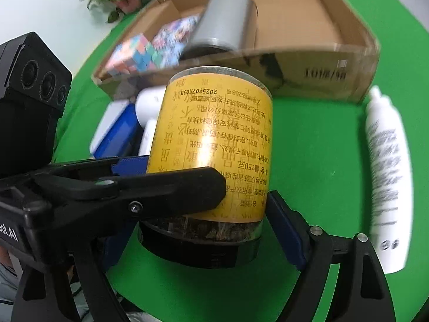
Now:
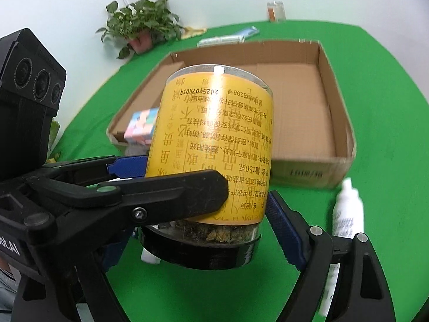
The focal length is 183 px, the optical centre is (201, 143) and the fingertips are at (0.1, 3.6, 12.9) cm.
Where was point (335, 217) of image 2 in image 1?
[371, 131]
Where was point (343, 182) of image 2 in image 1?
[371, 91]
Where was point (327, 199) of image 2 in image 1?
[355, 116]
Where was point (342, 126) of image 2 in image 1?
[354, 32]
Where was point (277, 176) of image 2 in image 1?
[289, 80]
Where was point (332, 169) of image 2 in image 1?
[356, 65]
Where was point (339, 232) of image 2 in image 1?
[380, 149]
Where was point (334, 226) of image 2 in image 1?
[372, 142]
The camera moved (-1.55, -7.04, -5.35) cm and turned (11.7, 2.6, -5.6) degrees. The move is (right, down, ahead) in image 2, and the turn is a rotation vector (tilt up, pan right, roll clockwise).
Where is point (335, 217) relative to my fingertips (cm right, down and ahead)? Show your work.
In image 1: (371, 131)
Lens distortion: too large to triangulate
Estimated depth ≈ 18.4 cm
Right of the camera ≈ 18.3 cm
Down from the camera ≈ 10.1 cm
From the fingertips = (right, down, depth) - fingertips = (18.3, 10.1, 18.4) - (0.1, 3.6, 12.9) = (18.2, 6.5, 5.5) cm
Between the fingers? no
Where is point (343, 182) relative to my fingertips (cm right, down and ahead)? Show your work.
In image 1: (371, 91)
Lens distortion: too large to triangulate
Estimated depth ≈ 20.0 cm
Right of the camera ≈ 20.5 cm
Down from the camera ≈ 5.7 cm
From the fingertips = (right, down, depth) - fingertips = (20.5, 5.7, 20.0) - (0.1, 3.6, 12.9) = (20.4, 2.1, 7.1) cm
Between the fingers? no
